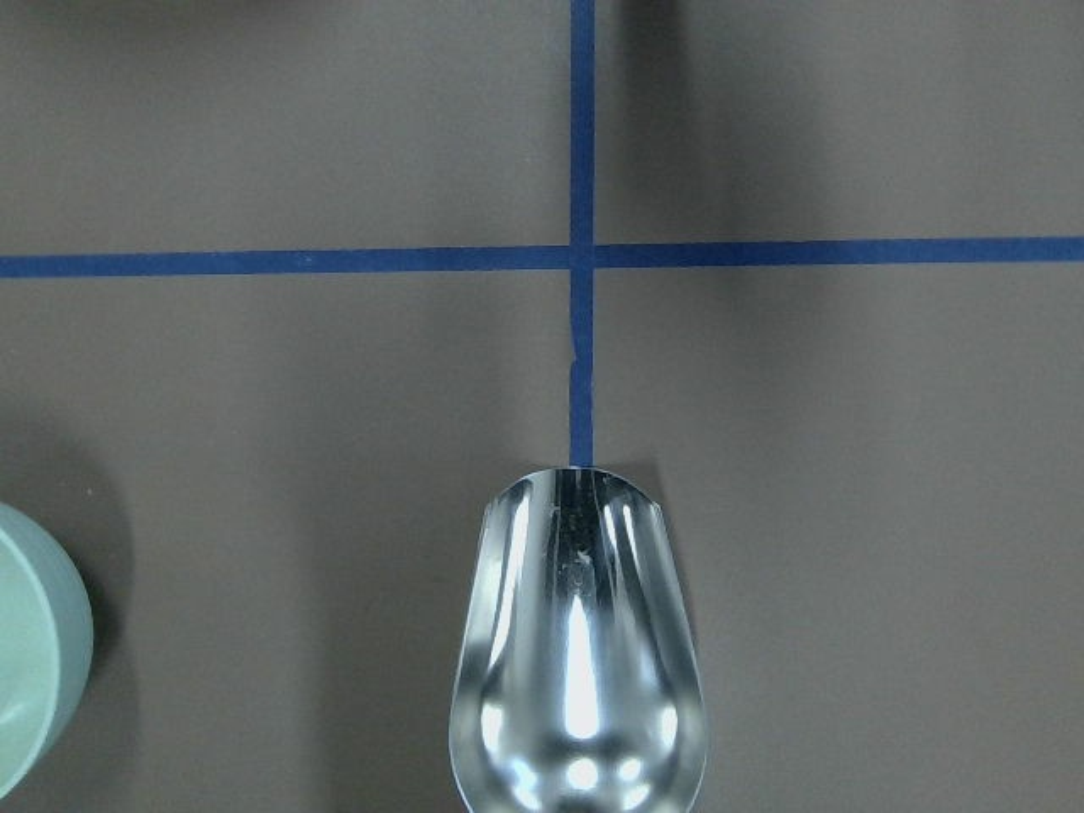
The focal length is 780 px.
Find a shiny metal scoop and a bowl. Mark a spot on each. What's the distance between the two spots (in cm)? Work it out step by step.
Shiny metal scoop: at (578, 707), depth ≈ 30.7 cm
Bowl: at (31, 661), depth ≈ 34.5 cm
Difference in the image plane ≈ 24.1 cm
Depth difference = 34.5 − 30.7 = 3.8 cm
Straight-line distance = √(difference in the image plane² + depth difference²) = √(24.1² + 3.8²) = 24.4 cm
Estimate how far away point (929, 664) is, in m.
0.324
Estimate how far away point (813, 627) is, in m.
0.328
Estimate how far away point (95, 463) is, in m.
0.351
